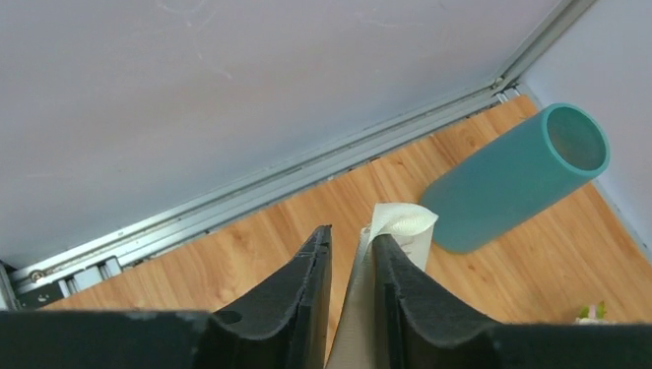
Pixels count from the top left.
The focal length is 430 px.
> Out of pixel x=495, y=111 and pixel x=200, y=281, which is closer in?
Pixel x=200, y=281.
> Could you estimate how far pixel x=47, y=193 is from the camera?
~36.3cm.
> Quick one: depth of pixel x=627, y=150?
~58.3cm.
> Depth comparison between pixel x=464, y=61 and pixel x=272, y=250: which is farther?
Pixel x=464, y=61.
> From the camera, how far is pixel x=383, y=83?
~49.9cm.
> What is the distance between pixel x=627, y=150 and pixel x=47, y=193, measured point to point?
~70.3cm.
> Estimate the real-world distance between pixel x=272, y=250 and pixel x=200, y=281.
~8.0cm.
